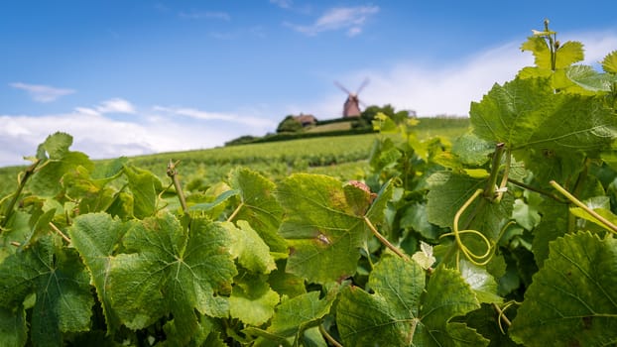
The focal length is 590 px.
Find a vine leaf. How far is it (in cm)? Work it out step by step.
Pixel: (171, 273)
Edge pixels: (111, 298), (228, 248)
Apparent span = sqrt((228 - 111)^2 + (298 - 248)^2) = 127 px
Physical span: about 13.0 cm
Depth = focal length * physical span / apparent span = 590 * 13.0 / 127 = 60.4 cm
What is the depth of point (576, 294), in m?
0.510
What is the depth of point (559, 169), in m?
0.671
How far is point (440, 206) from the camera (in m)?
0.676
